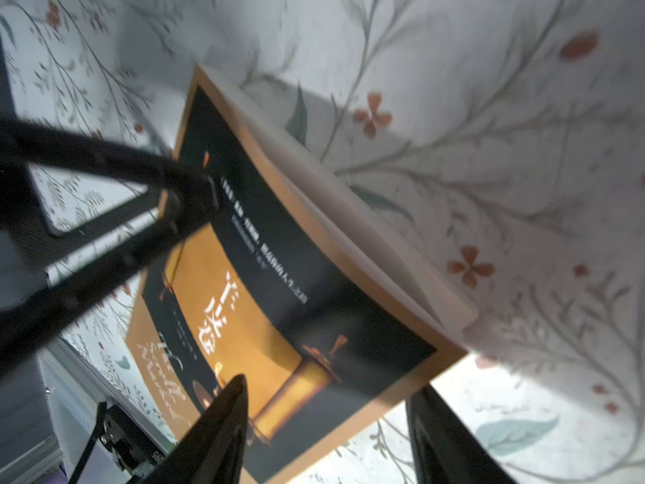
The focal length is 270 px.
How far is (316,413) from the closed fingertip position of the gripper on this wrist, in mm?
15

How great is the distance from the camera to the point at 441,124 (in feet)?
0.289

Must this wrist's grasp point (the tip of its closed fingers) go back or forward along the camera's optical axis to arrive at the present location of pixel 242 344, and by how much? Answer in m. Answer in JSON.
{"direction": "forward", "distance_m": 0.020}

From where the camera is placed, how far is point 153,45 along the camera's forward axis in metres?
0.139

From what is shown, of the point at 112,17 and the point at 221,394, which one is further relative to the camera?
the point at 112,17

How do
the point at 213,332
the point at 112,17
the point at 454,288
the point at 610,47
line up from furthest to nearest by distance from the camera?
the point at 112,17 > the point at 213,332 > the point at 454,288 > the point at 610,47

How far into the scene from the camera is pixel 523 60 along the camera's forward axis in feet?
0.244

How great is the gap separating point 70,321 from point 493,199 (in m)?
0.137

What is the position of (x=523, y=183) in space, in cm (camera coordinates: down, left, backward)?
(-1.7, -6.3, -8.2)

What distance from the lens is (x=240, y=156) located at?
0.322 ft

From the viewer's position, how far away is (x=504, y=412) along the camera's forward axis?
0.339 feet

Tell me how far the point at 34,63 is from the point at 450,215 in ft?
0.949

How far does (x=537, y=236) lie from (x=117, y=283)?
137 mm

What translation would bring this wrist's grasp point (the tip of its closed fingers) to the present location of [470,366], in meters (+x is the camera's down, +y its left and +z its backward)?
(-0.004, -0.054, -0.009)

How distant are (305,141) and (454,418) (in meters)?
0.102

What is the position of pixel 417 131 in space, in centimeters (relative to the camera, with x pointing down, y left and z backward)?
(-3.6, -3.3, -9.2)

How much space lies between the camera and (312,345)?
0.316 ft

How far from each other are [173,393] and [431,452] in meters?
0.147

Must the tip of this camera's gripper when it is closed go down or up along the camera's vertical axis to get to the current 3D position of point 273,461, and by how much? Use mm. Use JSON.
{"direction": "down", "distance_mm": 41}

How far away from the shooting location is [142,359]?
0.575ft

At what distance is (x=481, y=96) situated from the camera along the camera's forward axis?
81 mm

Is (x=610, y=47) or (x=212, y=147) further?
(x=212, y=147)

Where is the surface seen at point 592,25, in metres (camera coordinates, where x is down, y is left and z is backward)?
(-0.052, -0.070, -0.066)

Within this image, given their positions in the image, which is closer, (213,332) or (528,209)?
(528,209)

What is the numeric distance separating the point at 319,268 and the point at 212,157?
0.197ft

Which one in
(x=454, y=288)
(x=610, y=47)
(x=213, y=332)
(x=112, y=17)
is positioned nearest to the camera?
(x=610, y=47)

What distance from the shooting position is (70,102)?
18.8 centimetres
